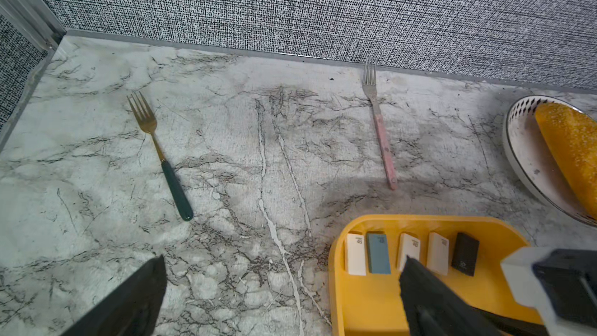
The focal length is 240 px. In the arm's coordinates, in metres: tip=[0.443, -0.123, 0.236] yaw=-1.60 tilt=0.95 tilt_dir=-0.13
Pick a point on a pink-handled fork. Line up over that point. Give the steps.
Pink-handled fork: pixel (386, 152)
Going straight down, the gripper lands at: (253, 266)
Offset right in the picture ≈ 0.194 m
Offset up in the picture ≈ 0.143 m
Picture right, in the arm's axes = (cos(yaw), sin(yaw)) = (cos(-1.60), sin(-1.60)) = (-0.029, -1.000)
Picture up, in the arm's axes = (-sin(yaw), cos(yaw)) = (1.000, -0.029)
Move = offset right × picture right + offset up × picture up = 0.194 × (-0.029, -1.000) + 0.143 × (1.000, -0.029) = (0.137, -0.198) m
New position = tip + move = (0.443, -0.123) + (0.137, -0.198) = (0.580, -0.321) m
Length of the move = √(0.137² + (-0.198)²) = 0.241 m
Lined up before the move (within 0.02 m)? 0.241 ≥ 0.02, so no
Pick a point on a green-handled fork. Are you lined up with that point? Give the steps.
Green-handled fork: pixel (178, 189)
Going straight down, the gripper lands at: (253, 266)
Offset right in the picture ≈ -0.100 m
Offset up in the picture ≈ 0.083 m
Picture right, in the arm's axes = (cos(yaw), sin(yaw)) = (cos(-1.60), sin(-1.60)) = (-0.029, -1.000)
Picture up, in the arm's axes = (-sin(yaw), cos(yaw)) = (1.000, -0.029)
Move = offset right × picture right + offset up × picture up = -0.100 × (-0.029, -1.000) + 0.083 × (1.000, -0.029) = (0.086, 0.098) m
New position = tip + move = (0.443, -0.123) + (0.086, 0.098) = (0.529, -0.025) m
Length of the move = √(0.086² + 0.098²) = 0.130 m
Lined up (within 0.02 m)? 0.130 ≥ 0.02, so no
